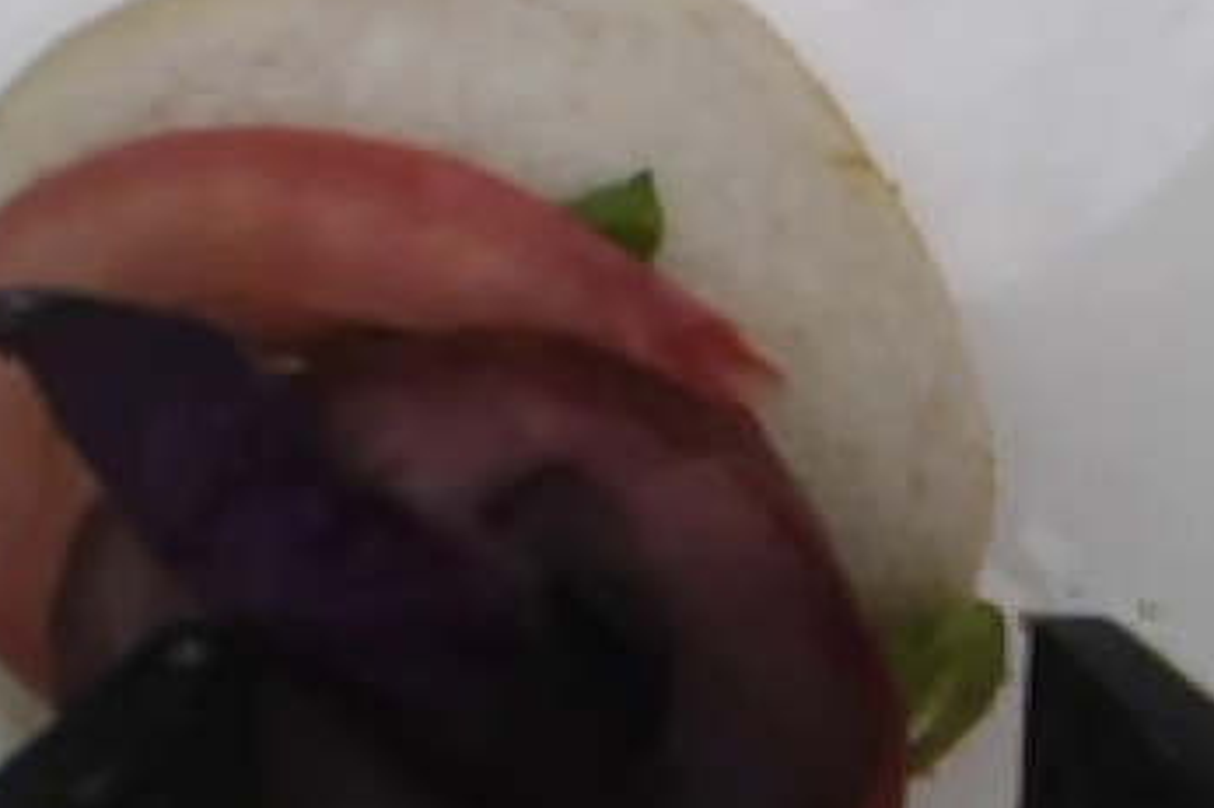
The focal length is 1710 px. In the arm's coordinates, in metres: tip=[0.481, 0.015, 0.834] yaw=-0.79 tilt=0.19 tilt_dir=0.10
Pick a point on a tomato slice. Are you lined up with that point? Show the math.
Tomato slice: at (260, 257)
Going straight down, the gripper lands at: (642, 738)
Error right in the image ≈ -0.026 m
Error up in the image ≈ 0.032 m
Image right, in the arm's axes = (cos(yaw), sin(yaw)) = (cos(-0.79), sin(-0.79)) = (0.704, -0.710)
Image up, in the arm's axes = (-sin(yaw), cos(yaw)) = (0.710, 0.704)
Move = error right × image right + error up × image up = -0.026 × (0.704, -0.710) + 0.032 × (0.710, 0.704) = (0.004, 0.041) m
New position = tip + move = (0.481, 0.015) + (0.004, 0.041) = (0.485, 0.056) m
Length of the move = √(0.004² + 0.041²) = 0.041 m
Lined up (within 0.02 m)? 0.041 ≥ 0.02, so no
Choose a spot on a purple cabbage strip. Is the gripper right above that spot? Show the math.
Purple cabbage strip: at (295, 550)
Going straight down, the gripper lands at: (642, 738)
Error right in the image ≈ -0.023 m
Error up in the image ≈ 0.015 m
Image right, in the arm's axes = (cos(yaw), sin(yaw)) = (cos(-0.79), sin(-0.79)) = (0.704, -0.710)
Image up, in the arm's axes = (-sin(yaw), cos(yaw)) = (0.710, 0.704)
Move = error right × image right + error up × image up = -0.023 × (0.704, -0.710) + 0.015 × (0.710, 0.704) = (-0.006, 0.027) m
New position = tip + move = (0.481, 0.015) + (-0.006, 0.027) = (0.475, 0.042) m
Length of the move = √((-0.006)² + 0.027²) = 0.028 m
Lined up (within 0.02 m)? 0.028 ≥ 0.02, so no
